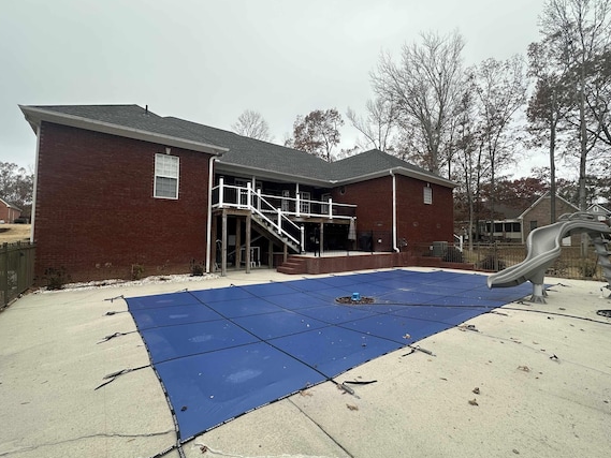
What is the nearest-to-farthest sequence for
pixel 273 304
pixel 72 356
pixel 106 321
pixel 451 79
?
1. pixel 72 356
2. pixel 106 321
3. pixel 273 304
4. pixel 451 79

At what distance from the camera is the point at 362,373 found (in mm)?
3184

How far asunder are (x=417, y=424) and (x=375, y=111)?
3014 centimetres

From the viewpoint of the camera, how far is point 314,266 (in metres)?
11.6

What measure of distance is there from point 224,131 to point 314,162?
6244mm

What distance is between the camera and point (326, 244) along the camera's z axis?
1823 cm

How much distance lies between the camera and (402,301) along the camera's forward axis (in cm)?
683

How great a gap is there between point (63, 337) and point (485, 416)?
19.4ft

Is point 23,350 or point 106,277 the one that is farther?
point 106,277

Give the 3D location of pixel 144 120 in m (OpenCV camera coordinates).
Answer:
(-6.22, -4.25, 11.02)

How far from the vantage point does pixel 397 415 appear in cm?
241

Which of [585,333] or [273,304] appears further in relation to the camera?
[273,304]

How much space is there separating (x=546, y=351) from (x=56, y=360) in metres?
6.62

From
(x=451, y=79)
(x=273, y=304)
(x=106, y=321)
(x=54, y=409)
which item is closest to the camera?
(x=54, y=409)

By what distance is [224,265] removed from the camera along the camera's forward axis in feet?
37.3

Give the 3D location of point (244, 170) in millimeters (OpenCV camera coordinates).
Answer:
(-3118, -3106, 14512)

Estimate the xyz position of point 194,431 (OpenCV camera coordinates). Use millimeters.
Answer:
(-849, 1566, 2232)

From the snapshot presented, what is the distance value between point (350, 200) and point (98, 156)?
12.7m

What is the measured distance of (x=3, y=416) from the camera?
8.52ft

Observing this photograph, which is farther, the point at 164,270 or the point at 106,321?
the point at 164,270

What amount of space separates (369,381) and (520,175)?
35390mm

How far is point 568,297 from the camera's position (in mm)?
7340

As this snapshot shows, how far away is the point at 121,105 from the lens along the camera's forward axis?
39.9ft
